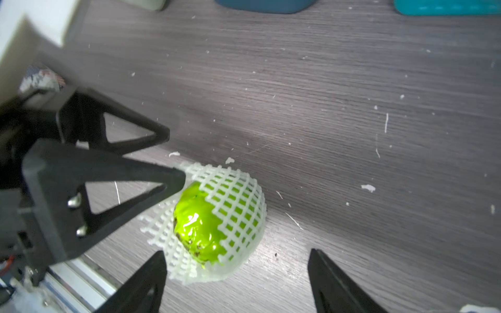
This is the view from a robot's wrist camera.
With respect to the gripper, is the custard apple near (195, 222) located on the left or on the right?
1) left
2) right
1) left
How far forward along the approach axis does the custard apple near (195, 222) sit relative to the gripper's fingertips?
2.4 cm.
